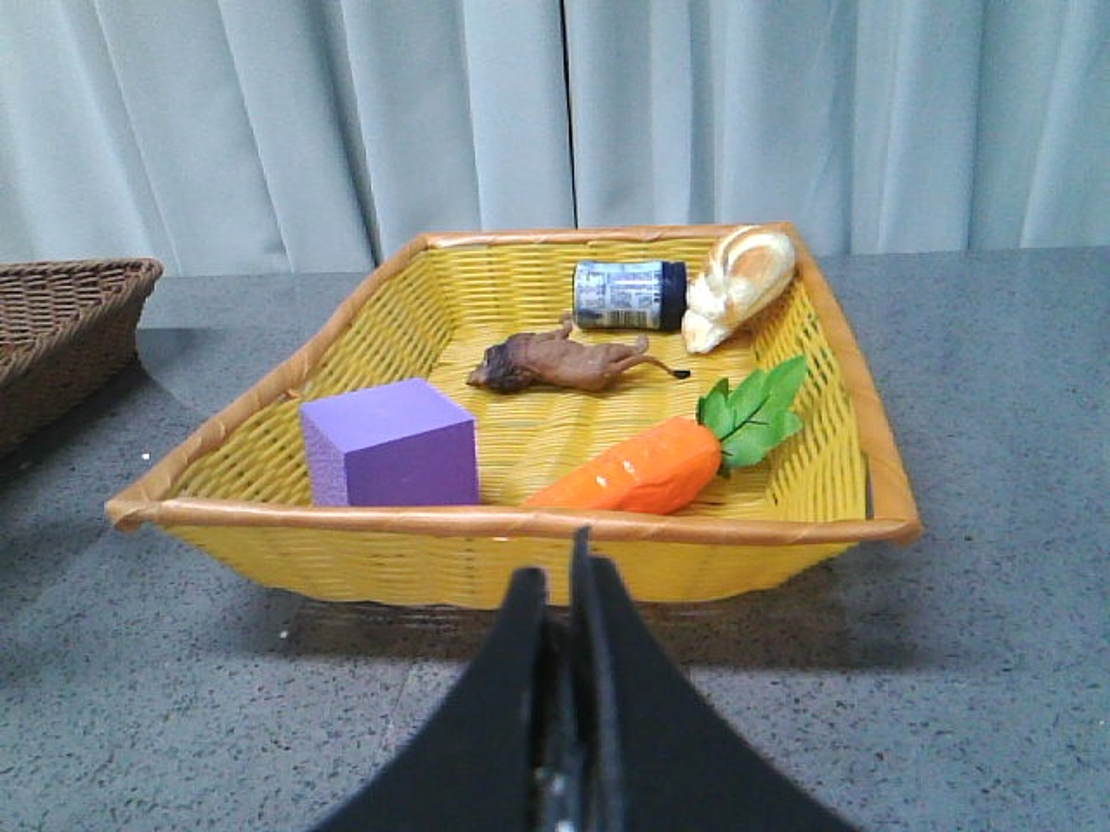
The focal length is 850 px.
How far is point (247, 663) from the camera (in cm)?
35.4
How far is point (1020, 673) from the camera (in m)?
0.32
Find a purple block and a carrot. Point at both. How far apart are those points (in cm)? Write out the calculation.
Purple block: pixel (394, 442), depth ≈ 33.8 cm
Carrot: pixel (656, 472), depth ≈ 36.7 cm
Offset across the image ≈ 10.8 cm
Depth offset = 36.7 − 33.8 = 2.9 cm
Total distance = √(offset across the image² + depth offset²) = √(10.8² + 2.9²) = 11.2 cm
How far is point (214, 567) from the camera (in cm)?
41.4
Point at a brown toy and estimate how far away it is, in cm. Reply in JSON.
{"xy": [526, 359], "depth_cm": 53.2}
